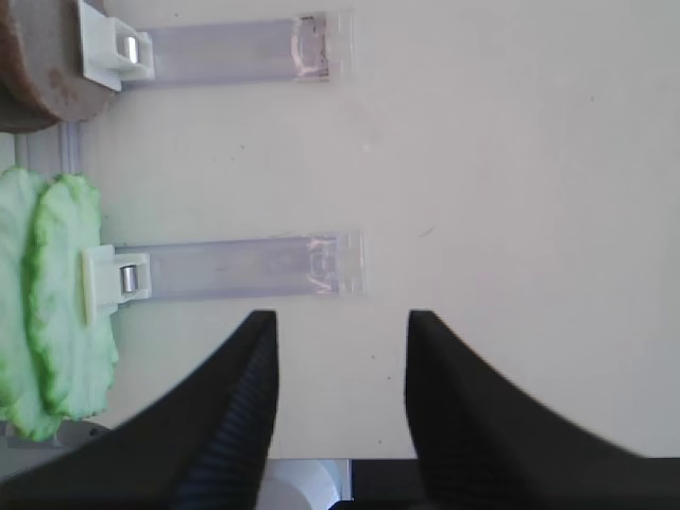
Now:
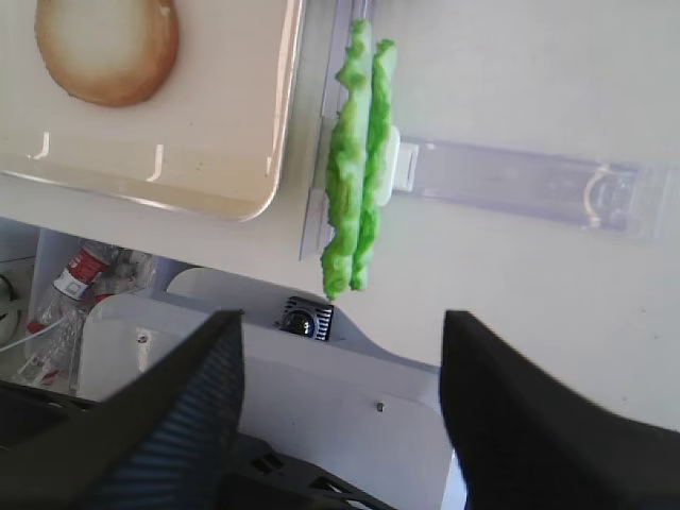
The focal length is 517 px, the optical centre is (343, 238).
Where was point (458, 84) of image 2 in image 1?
[170, 191]
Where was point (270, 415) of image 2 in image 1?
out of view
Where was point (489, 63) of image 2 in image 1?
[192, 168]
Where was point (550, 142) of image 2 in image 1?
[262, 228]
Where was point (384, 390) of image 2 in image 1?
hidden
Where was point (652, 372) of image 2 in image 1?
[397, 409]
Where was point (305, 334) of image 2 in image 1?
hidden
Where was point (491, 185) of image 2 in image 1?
[222, 275]
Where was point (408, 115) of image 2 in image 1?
[131, 227]
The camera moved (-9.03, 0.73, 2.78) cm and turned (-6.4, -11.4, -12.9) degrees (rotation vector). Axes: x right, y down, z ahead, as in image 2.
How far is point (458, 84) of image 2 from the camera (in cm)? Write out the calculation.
Same point in image 1: (170, 191)
Lens distortion: small
Without the rotation = (170, 191) rotated by (6.4, 11.4, 12.9) degrees = (296, 110)
Disparity in x = 296 - 458 = -162 px
Pixels from centre = 296 - 343 = -47 px
Depth = (focal length × move right - pixels from centre × move ahead) / disparity = (517 × (-9.03) - (-47) × 2.78) / (-162) = (-4668.51 - (-130.66)) / (-162) = -4537.85 / (-162) = 28.0 cm
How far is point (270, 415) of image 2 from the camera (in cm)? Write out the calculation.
Same point in image 1: out of view, so can't triangulate
Estimated depth ≈ 59.1 cm
